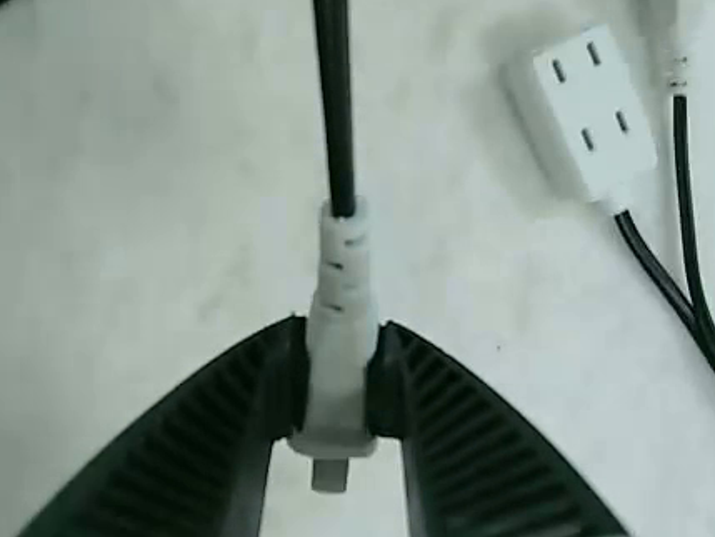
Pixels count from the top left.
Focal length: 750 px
Input: What distance is there between the socket block at 584,119 and the surface at 480,531? Reply in plain English.
Output: roughly 15.6 cm
Input: Depth to the socket block at 584,119, please. Reply in plain English.
Output: The depth is 21.5 cm.
Input: What's the camera's distance to the surface at 180,286? Reply in plain English.
Output: It's 23.0 cm away.
Input: the depth at the surface at 520,80? Reply in plain English.
Output: 22.4 cm.
Input: Need depth of the surface at 239,50 from the camera. Reply in plain English.
Output: I'd say 23.2 cm.
Input: Let me know whether the surface at 480,531 is farther from the camera than 4 cm.
Output: yes
